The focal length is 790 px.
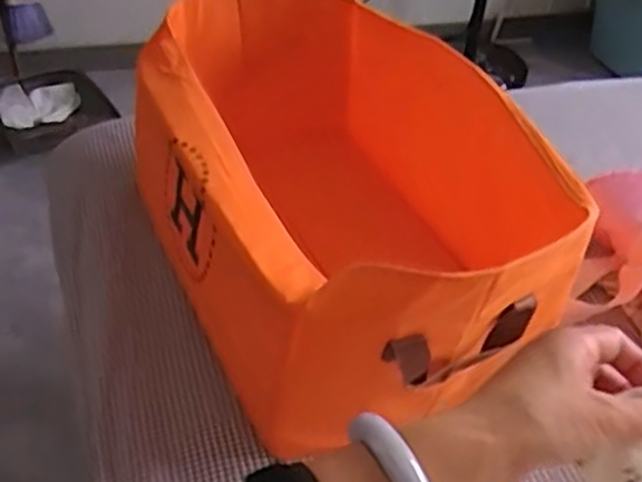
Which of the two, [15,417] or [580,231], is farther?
[15,417]

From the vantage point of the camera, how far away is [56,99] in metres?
1.677

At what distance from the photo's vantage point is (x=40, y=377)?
1.250 m

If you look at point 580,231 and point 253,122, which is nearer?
point 580,231

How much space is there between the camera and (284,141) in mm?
891

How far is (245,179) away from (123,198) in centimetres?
21.2

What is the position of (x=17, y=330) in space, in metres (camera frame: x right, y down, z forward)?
(-0.515, 0.151, 1.328)

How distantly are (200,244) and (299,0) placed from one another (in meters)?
0.342

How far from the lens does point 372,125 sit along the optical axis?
2.898 feet

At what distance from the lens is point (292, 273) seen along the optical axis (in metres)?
0.600

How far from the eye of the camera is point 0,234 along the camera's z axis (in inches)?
58.39

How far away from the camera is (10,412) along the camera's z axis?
119.3 centimetres

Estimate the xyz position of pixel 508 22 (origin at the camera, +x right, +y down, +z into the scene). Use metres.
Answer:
(0.550, -0.642, 2.320)

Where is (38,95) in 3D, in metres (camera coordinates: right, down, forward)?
(-0.621, -0.320, 1.701)

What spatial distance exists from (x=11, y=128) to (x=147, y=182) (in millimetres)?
978

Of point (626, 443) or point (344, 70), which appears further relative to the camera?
point (344, 70)

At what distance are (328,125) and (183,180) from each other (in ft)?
0.757

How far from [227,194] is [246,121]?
240 millimetres

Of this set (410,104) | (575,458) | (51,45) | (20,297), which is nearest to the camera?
(575,458)

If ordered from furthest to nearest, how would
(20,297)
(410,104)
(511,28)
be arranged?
1. (511,28)
2. (20,297)
3. (410,104)

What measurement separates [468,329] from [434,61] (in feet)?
1.148

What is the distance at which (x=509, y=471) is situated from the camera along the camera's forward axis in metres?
0.389

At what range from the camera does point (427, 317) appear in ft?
1.805
